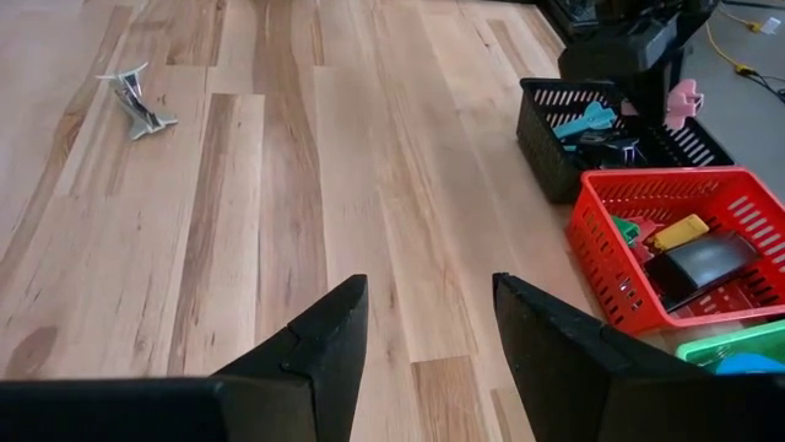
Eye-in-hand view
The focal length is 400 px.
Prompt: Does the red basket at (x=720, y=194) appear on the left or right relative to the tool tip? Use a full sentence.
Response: To reach the red basket, the hand has to go right.

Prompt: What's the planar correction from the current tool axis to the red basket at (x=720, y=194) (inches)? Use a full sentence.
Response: In the gripper frame, pointing the fingers straight at the red basket at (x=720, y=194) calls for a shift of 9.6 inches right and 1.4 inches down.

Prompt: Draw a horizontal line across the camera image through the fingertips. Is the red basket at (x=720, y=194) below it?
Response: No.

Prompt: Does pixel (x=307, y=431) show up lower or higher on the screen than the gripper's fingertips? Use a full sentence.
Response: Pixel (x=307, y=431) is lower in the image.

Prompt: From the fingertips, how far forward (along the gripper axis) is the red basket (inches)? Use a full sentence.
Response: The approach depth from the fingertips to the red basket is about 8.1 inches.

